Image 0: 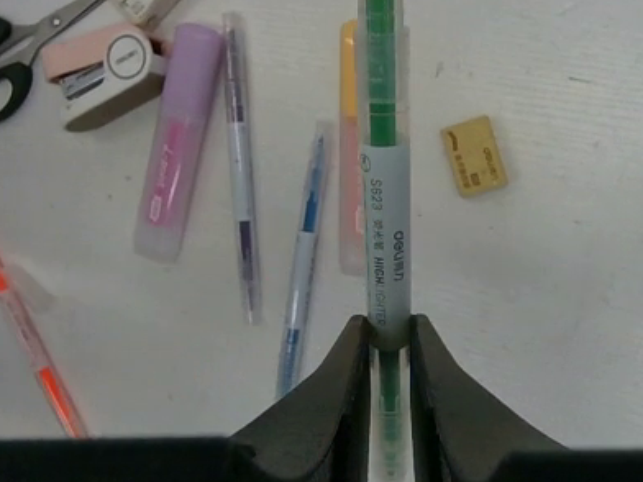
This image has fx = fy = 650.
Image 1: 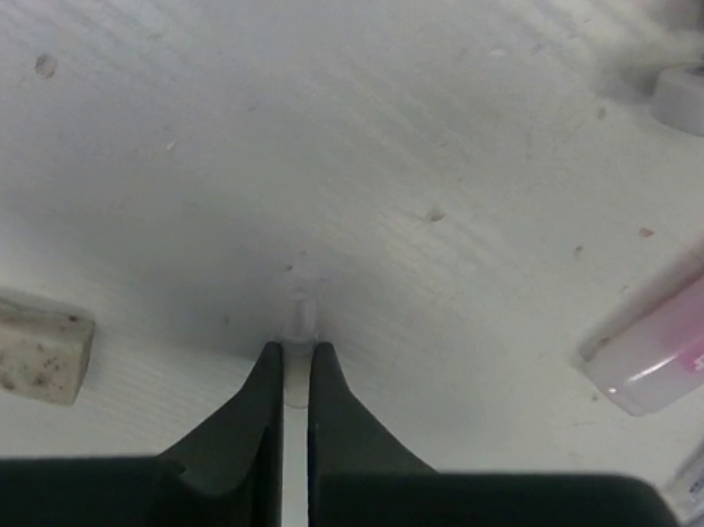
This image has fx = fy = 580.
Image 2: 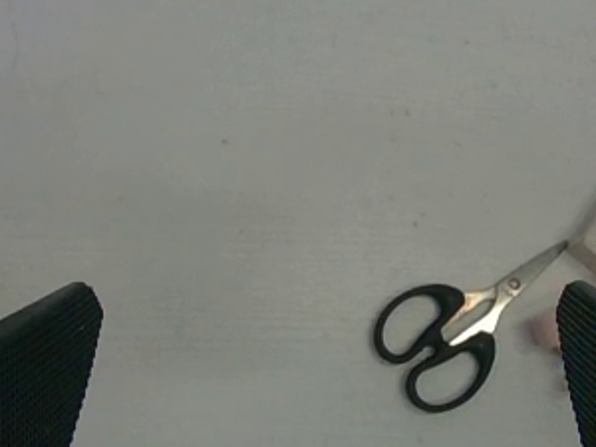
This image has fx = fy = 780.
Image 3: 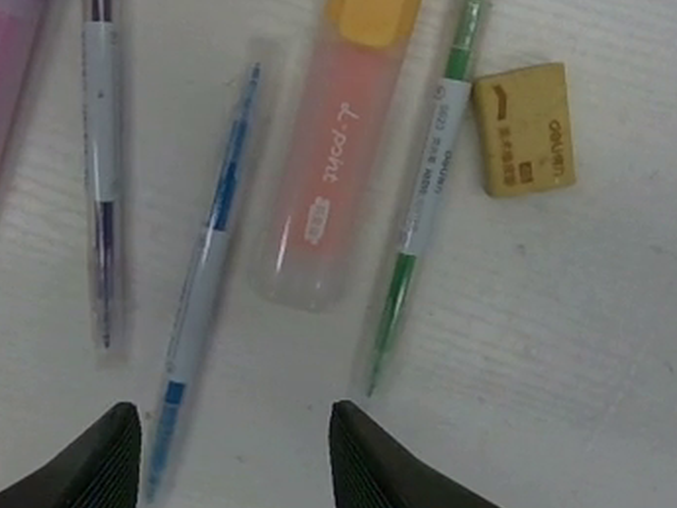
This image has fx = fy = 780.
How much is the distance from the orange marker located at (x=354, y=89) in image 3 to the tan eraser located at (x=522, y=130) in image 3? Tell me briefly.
Looks like 4.5 cm.
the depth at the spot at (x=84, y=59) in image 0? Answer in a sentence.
It's about 32.4 cm away.
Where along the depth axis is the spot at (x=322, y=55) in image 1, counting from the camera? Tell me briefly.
Maybe 11.4 cm.
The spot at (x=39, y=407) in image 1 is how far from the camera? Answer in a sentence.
It's about 15.3 cm away.
